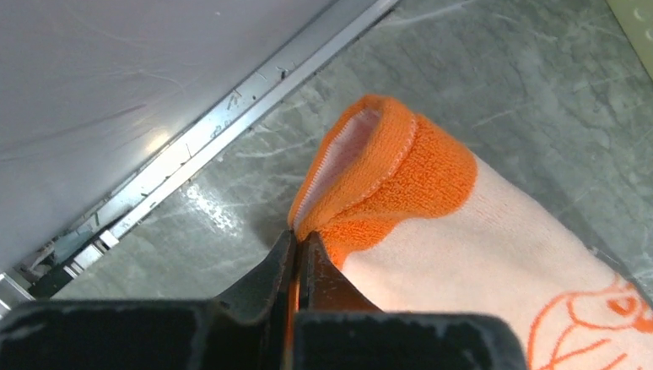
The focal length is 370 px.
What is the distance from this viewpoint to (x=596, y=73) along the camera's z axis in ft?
0.811

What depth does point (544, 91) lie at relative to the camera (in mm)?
249

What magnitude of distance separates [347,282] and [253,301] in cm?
2.5

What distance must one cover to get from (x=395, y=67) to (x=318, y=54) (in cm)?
5.1

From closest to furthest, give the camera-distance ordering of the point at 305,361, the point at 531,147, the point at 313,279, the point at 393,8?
the point at 305,361, the point at 313,279, the point at 393,8, the point at 531,147

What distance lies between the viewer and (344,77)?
24.2 centimetres

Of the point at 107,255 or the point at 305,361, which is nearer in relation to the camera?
the point at 305,361

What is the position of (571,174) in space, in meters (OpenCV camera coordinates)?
(0.176, -0.008, 0.263)

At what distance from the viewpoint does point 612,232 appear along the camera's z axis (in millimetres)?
275

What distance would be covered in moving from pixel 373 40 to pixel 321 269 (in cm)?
18.4

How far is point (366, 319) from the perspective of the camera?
33 millimetres

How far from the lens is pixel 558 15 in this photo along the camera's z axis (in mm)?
238

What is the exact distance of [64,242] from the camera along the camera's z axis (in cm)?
26.1

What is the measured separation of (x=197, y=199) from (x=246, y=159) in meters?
0.046

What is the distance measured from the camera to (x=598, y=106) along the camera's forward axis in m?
0.252

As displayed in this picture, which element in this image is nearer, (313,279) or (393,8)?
(313,279)

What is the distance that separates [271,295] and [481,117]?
21.9 cm

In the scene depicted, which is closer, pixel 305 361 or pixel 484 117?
pixel 305 361

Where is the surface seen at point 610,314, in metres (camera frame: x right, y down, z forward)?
(0.209, 0.096, 0.268)

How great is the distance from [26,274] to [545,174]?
1.281ft

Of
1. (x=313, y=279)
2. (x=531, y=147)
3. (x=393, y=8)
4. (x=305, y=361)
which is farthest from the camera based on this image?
(x=531, y=147)

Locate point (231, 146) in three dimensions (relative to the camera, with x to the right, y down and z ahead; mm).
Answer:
(-65, -26, 249)

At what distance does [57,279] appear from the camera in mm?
269
